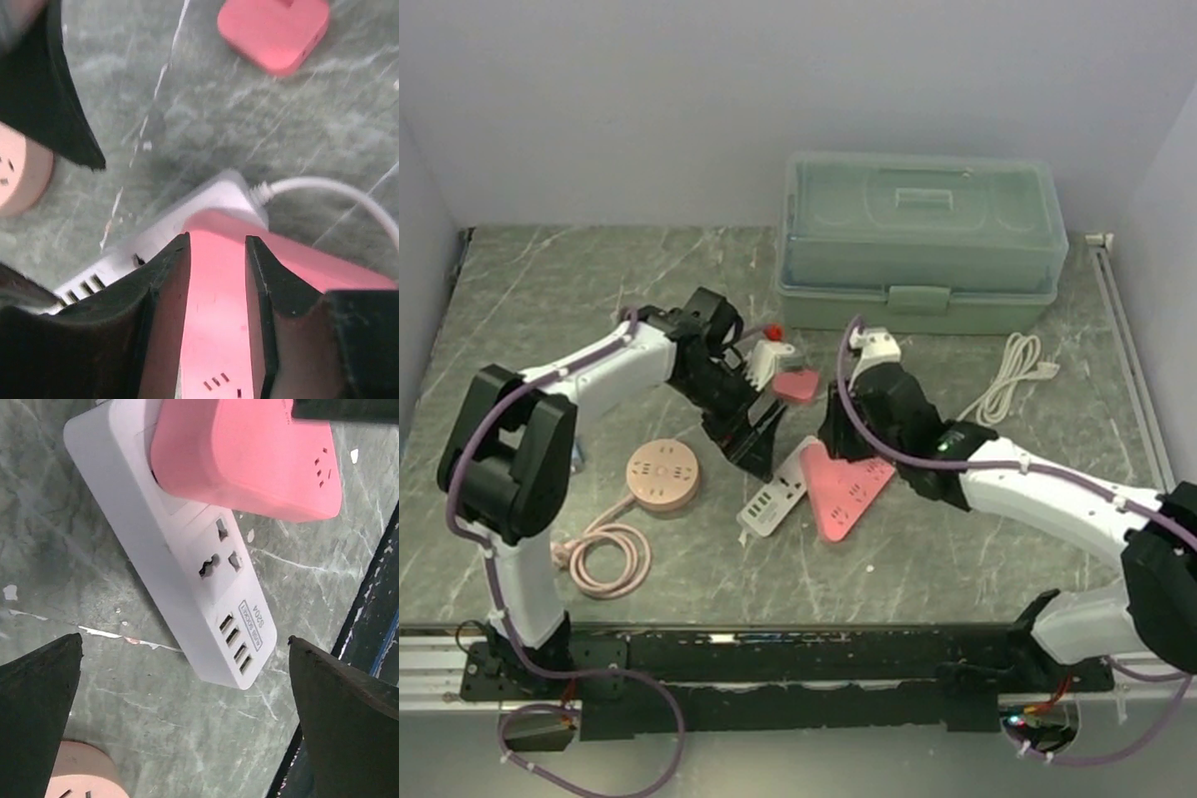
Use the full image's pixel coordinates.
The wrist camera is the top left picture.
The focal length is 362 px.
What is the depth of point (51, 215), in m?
0.296
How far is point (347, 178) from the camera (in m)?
0.235
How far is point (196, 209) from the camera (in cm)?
21.4
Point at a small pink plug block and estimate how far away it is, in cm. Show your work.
Position in the image: (273, 33)
Edges: (224, 38), (322, 38)
Size in the image = 322 - 224 = 98 px
Physical size ≈ 6.5 cm
Depth = focal length × physical size / size in the image = 362 × 6.5 / 98 = 24.0 cm
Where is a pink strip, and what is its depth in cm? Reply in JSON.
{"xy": [219, 315], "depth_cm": 20.1}
